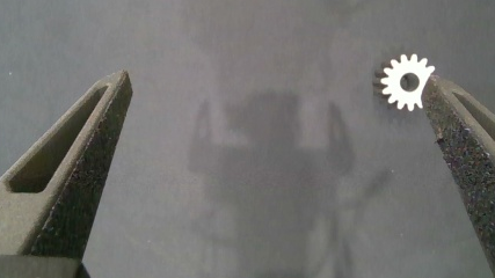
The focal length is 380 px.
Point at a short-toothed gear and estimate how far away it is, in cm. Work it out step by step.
Pixel: (409, 67)
Endpoints: (397, 106), (413, 55)
Apparent span = √((413 − 397)² + (106 − 55)²) = 53 px
Actual span ≈ 4.0 cm
Depth = focal length × actual span ÷ apparent span = 380 × 4.0 ÷ 53 = 28.7 cm
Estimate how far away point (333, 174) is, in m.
0.312
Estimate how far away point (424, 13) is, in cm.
30.3
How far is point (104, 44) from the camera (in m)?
0.322
